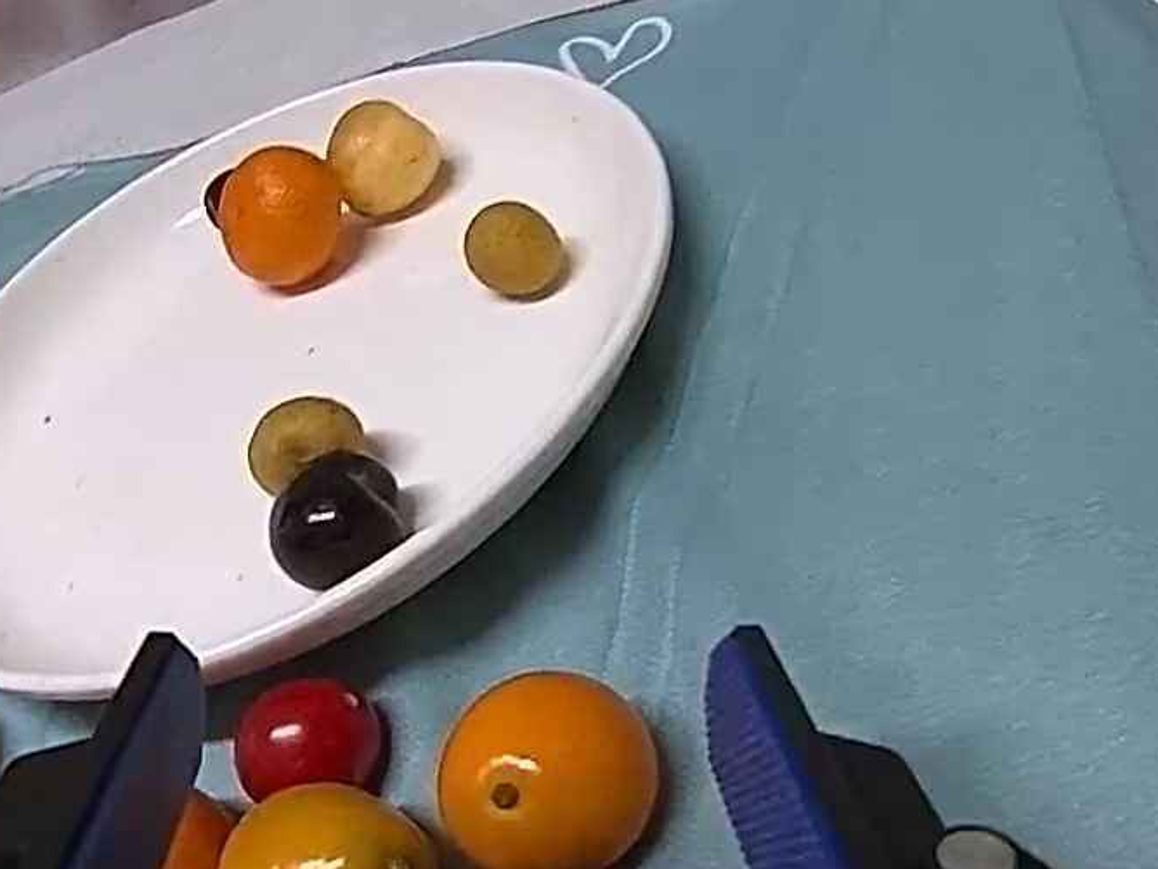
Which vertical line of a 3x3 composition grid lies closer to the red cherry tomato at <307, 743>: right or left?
left
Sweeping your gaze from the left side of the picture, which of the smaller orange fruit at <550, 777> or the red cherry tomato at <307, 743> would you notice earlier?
the red cherry tomato
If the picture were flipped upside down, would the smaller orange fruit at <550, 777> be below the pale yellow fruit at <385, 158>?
no
